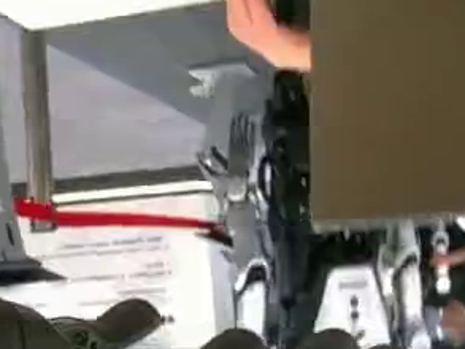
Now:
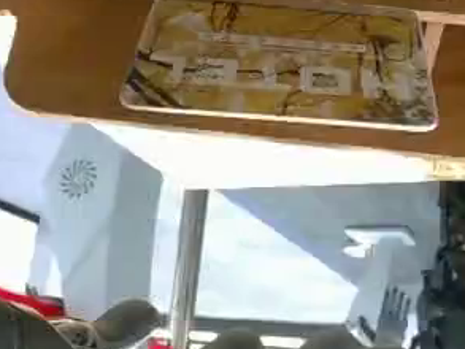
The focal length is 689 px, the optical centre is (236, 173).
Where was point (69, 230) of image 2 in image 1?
out of view
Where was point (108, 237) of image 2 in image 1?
out of view
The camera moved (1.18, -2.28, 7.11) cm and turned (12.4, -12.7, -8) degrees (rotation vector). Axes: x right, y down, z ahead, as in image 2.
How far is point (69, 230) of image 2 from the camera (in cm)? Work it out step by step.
Same point in image 1: out of view, so can't triangulate
Depth: about 150.2 cm
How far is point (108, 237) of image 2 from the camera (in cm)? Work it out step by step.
Same point in image 1: out of view, so can't triangulate
Depth: about 145.8 cm
